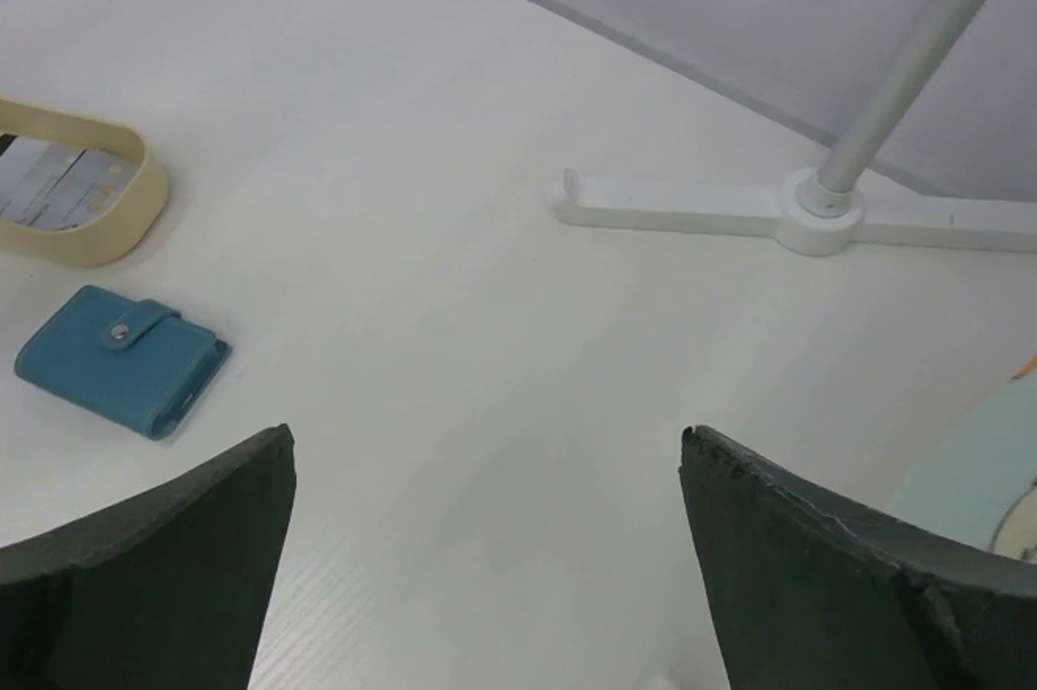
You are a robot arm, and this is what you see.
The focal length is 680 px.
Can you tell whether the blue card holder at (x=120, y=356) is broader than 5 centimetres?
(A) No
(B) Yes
(B) Yes
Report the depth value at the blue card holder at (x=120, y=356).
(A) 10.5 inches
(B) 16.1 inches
(B) 16.1 inches
